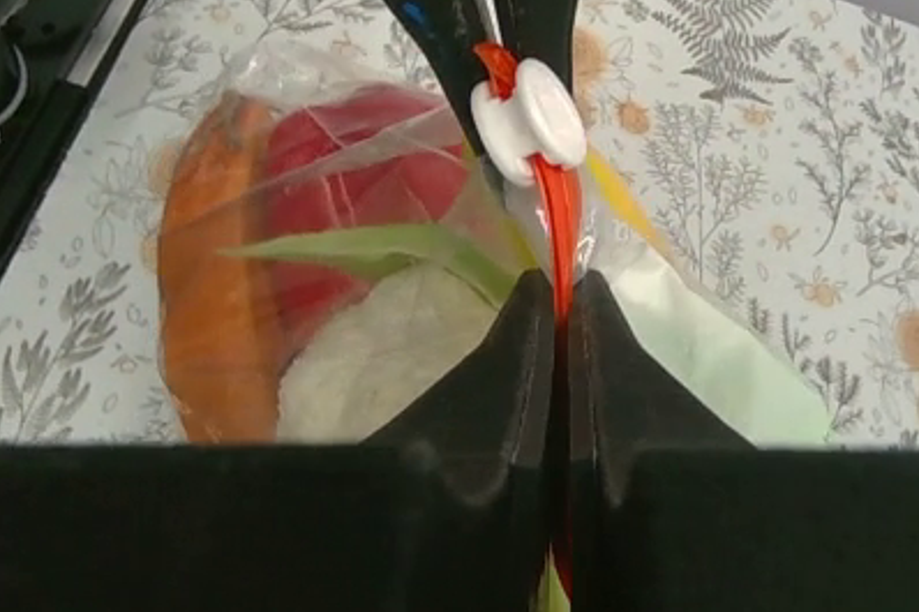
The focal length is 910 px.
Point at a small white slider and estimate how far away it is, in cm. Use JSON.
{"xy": [539, 118], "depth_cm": 12.5}
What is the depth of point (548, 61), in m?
0.131
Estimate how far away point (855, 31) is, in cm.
62.5
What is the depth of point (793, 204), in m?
0.535
